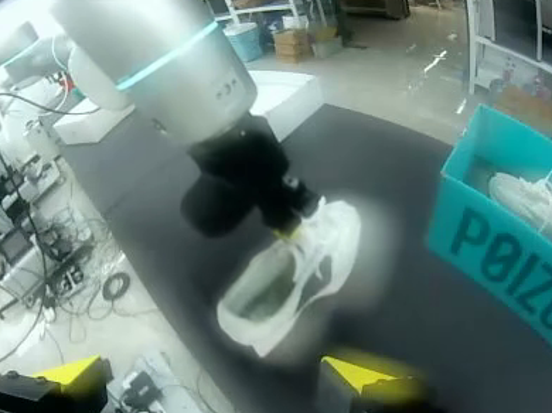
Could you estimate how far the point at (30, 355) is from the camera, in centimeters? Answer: 123.7 centimeters
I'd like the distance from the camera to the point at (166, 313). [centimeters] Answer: 48.3 centimeters
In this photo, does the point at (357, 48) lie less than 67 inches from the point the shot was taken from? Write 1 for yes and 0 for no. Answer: 0
